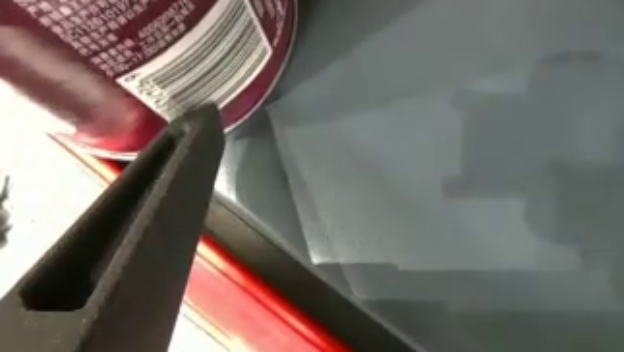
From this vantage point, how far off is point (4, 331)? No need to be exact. About 3 in.
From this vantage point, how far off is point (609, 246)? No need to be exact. About 5 in.
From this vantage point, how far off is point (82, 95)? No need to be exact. About 4 in.
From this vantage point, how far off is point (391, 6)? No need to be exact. About 6 in.
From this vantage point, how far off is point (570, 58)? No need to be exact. About 6 in.
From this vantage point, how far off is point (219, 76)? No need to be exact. About 5 in.
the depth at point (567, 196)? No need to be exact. Point (567, 196) sits about 5 in away.
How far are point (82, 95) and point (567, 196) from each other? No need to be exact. 4 in
